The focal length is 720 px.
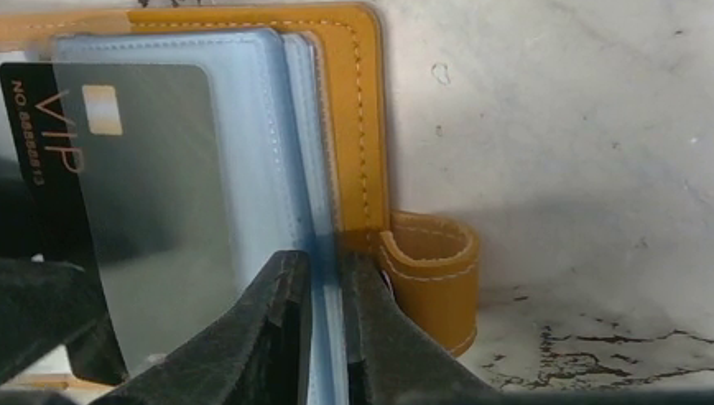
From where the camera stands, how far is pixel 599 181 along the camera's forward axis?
0.126 meters

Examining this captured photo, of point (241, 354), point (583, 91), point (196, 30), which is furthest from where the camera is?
point (196, 30)

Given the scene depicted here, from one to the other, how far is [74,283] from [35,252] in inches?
1.43

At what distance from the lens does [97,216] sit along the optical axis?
0.167 m

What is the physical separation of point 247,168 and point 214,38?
0.027 meters

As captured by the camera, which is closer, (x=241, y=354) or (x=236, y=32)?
(x=241, y=354)

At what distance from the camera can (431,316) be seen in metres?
0.140

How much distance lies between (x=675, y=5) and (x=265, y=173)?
81 mm

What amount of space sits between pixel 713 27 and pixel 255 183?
8.9 cm

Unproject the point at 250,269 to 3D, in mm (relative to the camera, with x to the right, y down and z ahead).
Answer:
(-23, 15, 158)

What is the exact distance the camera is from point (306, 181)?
14.6 cm

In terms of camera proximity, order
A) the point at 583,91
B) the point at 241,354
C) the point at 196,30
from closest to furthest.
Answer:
the point at 241,354, the point at 583,91, the point at 196,30

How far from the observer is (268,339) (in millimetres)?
97

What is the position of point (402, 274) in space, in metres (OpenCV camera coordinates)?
(0.009, 0.014, 0.139)

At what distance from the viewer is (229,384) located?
0.265 ft

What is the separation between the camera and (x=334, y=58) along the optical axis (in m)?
0.136

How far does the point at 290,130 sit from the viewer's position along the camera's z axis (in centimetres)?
14.1

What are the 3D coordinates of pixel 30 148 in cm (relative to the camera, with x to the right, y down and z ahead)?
(-7.6, -1.2, 16.3)

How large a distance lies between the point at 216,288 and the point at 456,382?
0.094m

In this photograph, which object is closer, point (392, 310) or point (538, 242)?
point (392, 310)

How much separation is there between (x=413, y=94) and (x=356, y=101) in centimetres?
1.1

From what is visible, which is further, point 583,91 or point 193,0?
point 193,0

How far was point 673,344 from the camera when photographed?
0.431 feet
